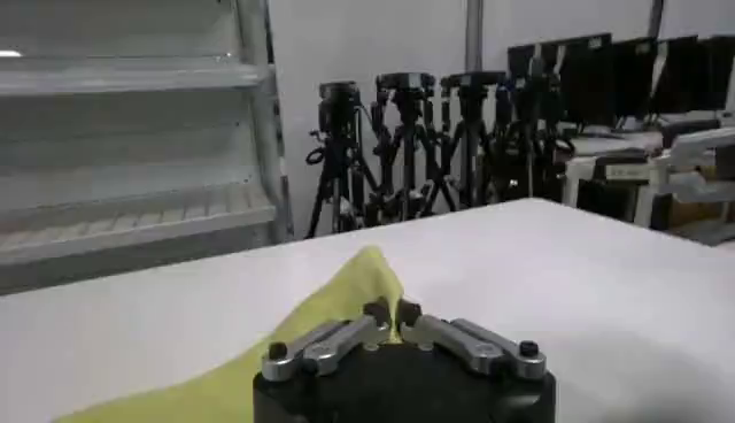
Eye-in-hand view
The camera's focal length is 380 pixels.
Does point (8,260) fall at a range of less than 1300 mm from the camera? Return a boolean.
True
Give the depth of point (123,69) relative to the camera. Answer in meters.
Point (123,69) sits about 1.163 m away.
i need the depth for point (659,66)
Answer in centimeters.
The camera is 180.3 cm from point (659,66).
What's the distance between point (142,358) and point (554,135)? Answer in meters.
The distance is about 1.463 m.
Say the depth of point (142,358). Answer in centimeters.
Around 36.2 cm.
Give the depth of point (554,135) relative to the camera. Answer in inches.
Roughly 55.8 in.
